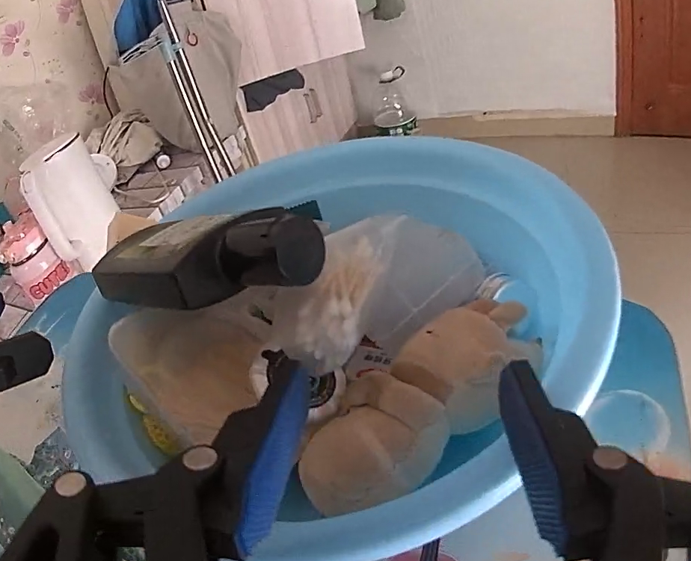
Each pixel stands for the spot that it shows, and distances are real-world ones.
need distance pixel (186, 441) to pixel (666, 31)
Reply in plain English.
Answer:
65.8 inches
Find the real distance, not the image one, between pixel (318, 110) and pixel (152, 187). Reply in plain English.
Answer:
It comes to 26.7 inches.
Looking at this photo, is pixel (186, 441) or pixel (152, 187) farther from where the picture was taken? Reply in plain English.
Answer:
That would be pixel (152, 187).
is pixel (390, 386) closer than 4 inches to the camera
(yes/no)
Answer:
No.
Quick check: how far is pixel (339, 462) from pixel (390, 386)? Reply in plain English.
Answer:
Best guess: 1.3 inches.
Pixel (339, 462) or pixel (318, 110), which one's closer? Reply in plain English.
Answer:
Pixel (339, 462) is the nearer one.
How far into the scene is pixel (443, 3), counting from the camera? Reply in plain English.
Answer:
The depth is 51.4 inches.
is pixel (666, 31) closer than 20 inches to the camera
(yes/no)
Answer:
No.
